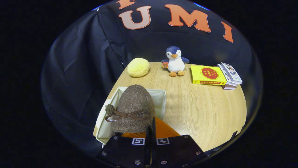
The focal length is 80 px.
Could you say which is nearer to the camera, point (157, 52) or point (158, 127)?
point (158, 127)

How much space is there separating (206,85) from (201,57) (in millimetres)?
347

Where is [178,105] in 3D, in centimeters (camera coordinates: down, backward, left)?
(11.1, -37.7, -14.4)

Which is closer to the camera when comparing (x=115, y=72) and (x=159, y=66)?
(x=159, y=66)

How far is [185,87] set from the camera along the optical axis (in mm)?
446

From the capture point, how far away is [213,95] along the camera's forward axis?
36.3 cm

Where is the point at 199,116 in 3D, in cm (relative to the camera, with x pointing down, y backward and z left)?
(17.4, -30.9, -25.0)

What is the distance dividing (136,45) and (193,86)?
70.6 cm

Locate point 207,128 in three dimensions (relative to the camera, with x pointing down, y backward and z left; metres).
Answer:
(0.244, -0.250, -0.285)

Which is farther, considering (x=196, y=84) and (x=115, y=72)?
(x=115, y=72)

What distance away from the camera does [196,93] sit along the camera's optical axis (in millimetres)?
402

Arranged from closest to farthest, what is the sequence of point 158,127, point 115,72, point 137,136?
point 137,136, point 158,127, point 115,72

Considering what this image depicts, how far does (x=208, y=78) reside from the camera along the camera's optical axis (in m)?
0.397

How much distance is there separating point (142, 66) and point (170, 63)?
0.198m

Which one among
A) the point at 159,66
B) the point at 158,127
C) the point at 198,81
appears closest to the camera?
the point at 158,127

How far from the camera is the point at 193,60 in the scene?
0.621 m

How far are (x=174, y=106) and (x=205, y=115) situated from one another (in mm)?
184

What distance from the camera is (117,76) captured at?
3.019 feet

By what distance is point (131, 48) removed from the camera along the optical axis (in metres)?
0.735

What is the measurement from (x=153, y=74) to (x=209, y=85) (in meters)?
0.435

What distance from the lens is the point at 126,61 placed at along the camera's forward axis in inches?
35.70

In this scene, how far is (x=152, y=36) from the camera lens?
552mm

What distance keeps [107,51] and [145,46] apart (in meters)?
0.440
